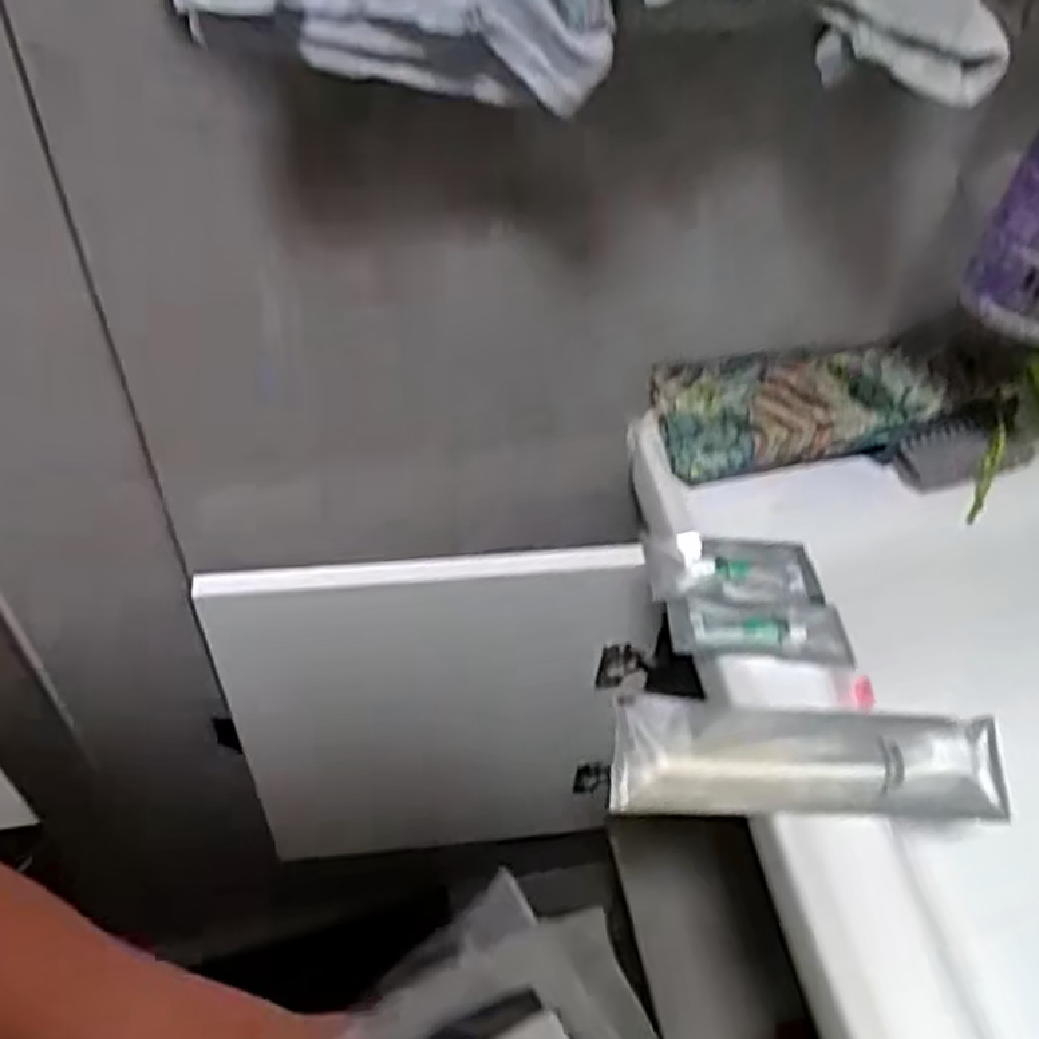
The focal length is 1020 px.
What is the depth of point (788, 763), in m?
0.494
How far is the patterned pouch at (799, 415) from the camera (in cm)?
62.8
